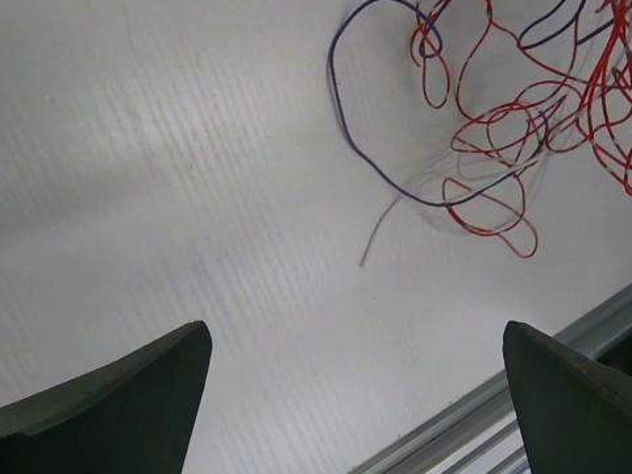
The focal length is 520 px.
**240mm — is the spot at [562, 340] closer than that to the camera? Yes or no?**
No.

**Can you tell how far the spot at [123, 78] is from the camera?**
Its depth is about 227mm.

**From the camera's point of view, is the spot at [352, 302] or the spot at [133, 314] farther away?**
The more distant is the spot at [352, 302].

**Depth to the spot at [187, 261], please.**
About 251mm from the camera.

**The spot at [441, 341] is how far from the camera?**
Maybe 332mm.

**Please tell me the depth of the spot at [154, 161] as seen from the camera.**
Depth: 237mm.

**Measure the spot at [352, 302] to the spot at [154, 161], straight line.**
About 130mm apart.

